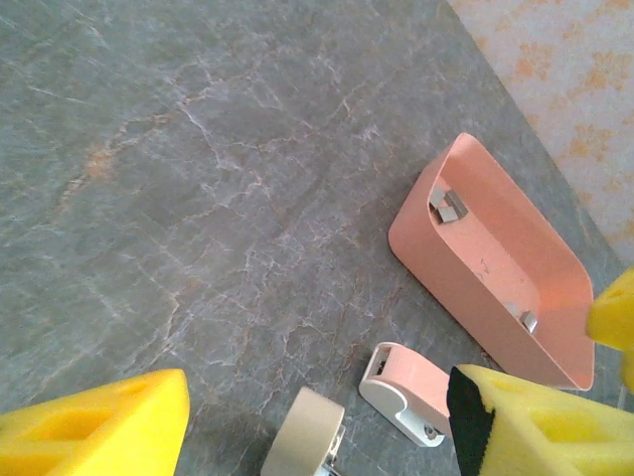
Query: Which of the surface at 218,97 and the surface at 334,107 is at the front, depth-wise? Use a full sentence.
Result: Of the surface at 218,97 and the surface at 334,107, nearest the camera position is the surface at 218,97.
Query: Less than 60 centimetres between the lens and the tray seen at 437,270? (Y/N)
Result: Y
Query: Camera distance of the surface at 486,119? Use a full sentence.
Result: The distance between the camera and the surface at 486,119 comes out to 47.6 centimetres.
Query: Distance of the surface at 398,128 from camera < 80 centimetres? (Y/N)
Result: Y
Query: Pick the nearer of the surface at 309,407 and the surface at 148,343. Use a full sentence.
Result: Comparing the surface at 309,407 with the surface at 148,343, the nearer to the camera is the surface at 309,407.
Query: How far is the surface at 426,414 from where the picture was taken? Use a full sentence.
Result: The z-distance from the camera to the surface at 426,414 is 20.0 centimetres.
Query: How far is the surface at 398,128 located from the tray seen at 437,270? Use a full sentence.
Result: In the real scene, the surface at 398,128 and the tray seen at 437,270 are separated by 14.8 centimetres, point to point.
